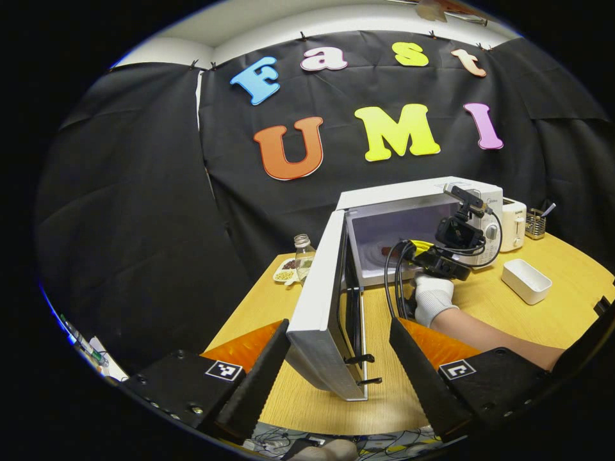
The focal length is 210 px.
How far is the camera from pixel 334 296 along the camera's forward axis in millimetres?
152

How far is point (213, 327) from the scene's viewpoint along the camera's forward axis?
76.3 cm

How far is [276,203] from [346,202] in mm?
449

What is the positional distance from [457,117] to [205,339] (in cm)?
160.1

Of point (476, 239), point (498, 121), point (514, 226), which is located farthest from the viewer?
point (498, 121)

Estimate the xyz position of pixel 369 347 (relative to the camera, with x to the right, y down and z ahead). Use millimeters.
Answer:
(100, 239, 298)

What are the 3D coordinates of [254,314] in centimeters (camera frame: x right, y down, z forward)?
(-14.9, 24.5, 48.5)

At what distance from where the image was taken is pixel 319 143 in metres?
0.764

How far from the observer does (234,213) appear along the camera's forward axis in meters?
0.880

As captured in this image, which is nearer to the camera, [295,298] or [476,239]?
[476,239]

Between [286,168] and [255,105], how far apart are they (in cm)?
38.1

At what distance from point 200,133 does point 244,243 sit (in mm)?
638

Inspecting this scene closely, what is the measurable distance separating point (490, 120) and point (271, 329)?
1.158 meters

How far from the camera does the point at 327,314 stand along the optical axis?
12.6 cm

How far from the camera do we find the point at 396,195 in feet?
1.334

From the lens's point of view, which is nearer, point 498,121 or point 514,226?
point 514,226

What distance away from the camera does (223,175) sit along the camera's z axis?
820 mm

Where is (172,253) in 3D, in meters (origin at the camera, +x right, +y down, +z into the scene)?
(-0.536, 0.097, 0.667)

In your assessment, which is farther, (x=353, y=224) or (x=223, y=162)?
(x=223, y=162)

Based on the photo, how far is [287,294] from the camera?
0.548 meters

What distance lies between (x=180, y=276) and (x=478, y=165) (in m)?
1.380

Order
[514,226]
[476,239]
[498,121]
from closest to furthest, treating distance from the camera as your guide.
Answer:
[476,239]
[514,226]
[498,121]

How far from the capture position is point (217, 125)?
0.761m
